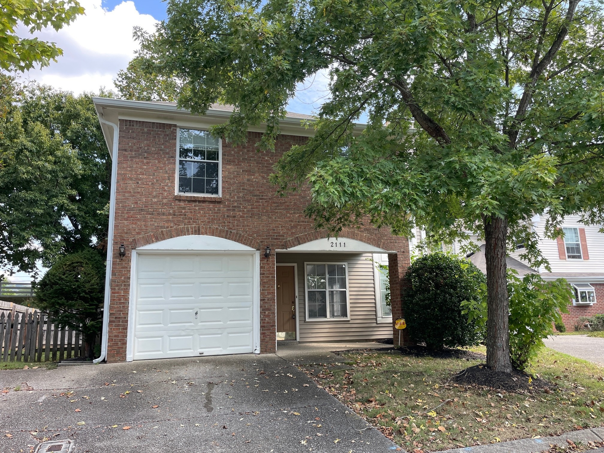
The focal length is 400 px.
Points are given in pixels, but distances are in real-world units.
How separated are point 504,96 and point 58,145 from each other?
1482 cm

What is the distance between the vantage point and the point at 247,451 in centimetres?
404

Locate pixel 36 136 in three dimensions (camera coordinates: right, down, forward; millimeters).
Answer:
(-9487, -3230, 14266)

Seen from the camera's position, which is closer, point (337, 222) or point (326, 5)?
point (326, 5)

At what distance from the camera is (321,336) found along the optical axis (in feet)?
39.6

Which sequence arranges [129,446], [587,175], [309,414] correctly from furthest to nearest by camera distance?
1. [587,175]
2. [309,414]
3. [129,446]

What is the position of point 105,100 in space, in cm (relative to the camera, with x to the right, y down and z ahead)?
(-419, -268, 852)

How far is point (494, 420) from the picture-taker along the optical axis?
482cm

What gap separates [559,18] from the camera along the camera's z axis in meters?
6.86

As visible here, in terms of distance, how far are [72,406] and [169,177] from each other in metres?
5.02

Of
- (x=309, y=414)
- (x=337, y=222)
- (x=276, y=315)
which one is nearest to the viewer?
(x=309, y=414)

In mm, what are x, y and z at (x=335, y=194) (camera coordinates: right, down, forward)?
(416, -401, 5008)

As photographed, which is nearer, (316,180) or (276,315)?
(316,180)

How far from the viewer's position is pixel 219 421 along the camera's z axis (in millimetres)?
4805

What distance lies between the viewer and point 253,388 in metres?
6.21

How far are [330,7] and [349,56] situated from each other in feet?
4.12

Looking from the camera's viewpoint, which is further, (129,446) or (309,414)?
(309,414)

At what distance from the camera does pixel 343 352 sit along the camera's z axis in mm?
9586

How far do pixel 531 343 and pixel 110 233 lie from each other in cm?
821

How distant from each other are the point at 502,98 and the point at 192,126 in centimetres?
651

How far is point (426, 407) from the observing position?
527 cm

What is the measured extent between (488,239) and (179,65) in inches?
229

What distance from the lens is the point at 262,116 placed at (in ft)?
24.2
